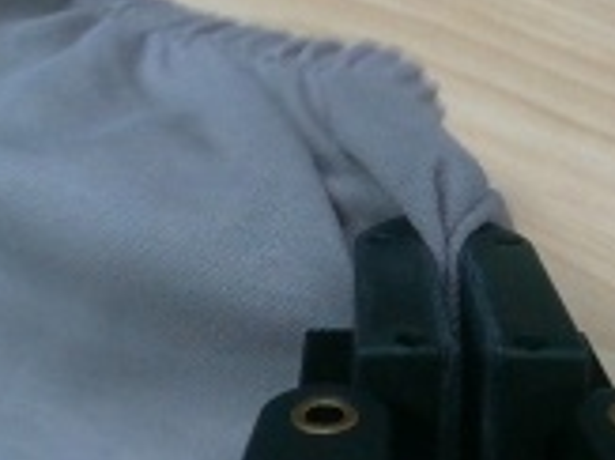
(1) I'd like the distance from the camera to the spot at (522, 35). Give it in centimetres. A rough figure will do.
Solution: 24 cm.
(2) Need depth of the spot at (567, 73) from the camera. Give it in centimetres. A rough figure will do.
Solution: 23 cm.
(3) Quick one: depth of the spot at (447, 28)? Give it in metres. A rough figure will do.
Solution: 0.25 m.
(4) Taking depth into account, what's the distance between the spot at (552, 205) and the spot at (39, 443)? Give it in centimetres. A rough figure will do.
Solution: 14 cm.
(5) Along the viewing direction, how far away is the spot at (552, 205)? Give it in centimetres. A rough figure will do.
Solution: 21 cm.
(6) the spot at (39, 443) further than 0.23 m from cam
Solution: No.
